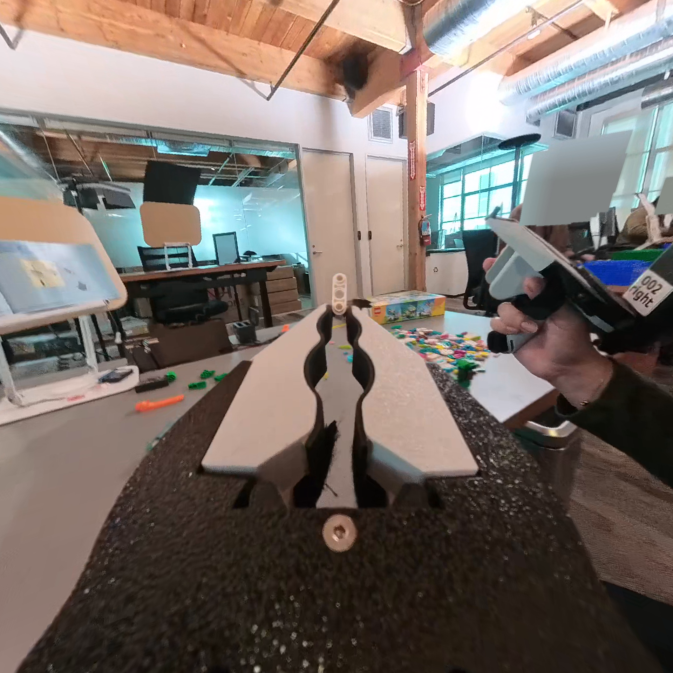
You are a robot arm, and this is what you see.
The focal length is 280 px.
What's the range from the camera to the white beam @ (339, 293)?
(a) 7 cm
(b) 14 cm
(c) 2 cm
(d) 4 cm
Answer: b
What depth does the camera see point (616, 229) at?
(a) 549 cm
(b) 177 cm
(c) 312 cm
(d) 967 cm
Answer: c
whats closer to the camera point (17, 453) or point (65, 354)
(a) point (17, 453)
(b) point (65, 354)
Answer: a
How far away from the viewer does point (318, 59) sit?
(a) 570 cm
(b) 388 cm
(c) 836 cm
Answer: b
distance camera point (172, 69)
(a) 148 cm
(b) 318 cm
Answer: b
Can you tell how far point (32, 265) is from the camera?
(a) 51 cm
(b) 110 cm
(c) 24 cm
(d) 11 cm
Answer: a
